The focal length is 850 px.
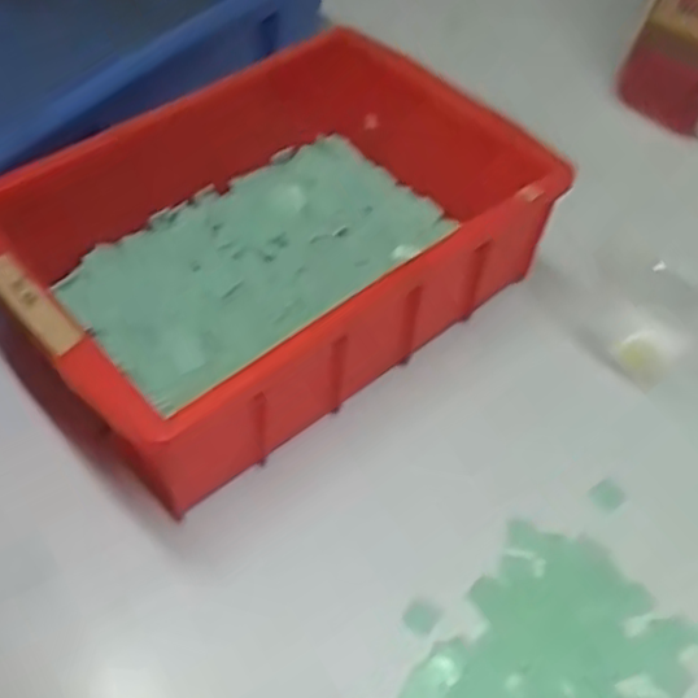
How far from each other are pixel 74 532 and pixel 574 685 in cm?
16.9

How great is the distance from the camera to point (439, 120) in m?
0.337

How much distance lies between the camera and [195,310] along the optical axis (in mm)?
325

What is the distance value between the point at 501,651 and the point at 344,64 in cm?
23.6

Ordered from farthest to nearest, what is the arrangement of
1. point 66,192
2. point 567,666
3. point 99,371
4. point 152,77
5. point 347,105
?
point 347,105, point 152,77, point 66,192, point 567,666, point 99,371

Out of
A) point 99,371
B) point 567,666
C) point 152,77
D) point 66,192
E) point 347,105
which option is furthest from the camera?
point 347,105

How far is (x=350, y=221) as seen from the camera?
37.1 centimetres

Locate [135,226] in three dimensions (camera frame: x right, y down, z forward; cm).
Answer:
(-8.8, -5.1, 34.4)

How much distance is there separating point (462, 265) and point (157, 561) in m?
0.148

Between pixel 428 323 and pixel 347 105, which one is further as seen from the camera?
pixel 347 105

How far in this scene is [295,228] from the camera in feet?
1.185

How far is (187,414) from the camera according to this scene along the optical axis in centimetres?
23.8

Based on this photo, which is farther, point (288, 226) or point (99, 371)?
point (288, 226)

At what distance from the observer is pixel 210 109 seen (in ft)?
1.093

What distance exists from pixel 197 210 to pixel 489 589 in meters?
0.193

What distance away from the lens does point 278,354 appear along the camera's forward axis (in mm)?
256

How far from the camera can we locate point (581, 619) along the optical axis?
0.909ft

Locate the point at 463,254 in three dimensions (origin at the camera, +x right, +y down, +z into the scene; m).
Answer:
(0.040, -0.033, 0.304)

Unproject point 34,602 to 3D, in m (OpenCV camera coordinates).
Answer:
(-0.102, 0.082, 0.269)

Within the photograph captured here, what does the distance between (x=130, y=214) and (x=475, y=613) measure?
0.654ft

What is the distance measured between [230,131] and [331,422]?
130 millimetres

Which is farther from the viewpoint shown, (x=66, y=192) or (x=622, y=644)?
(x=66, y=192)

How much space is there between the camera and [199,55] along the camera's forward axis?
0.360m
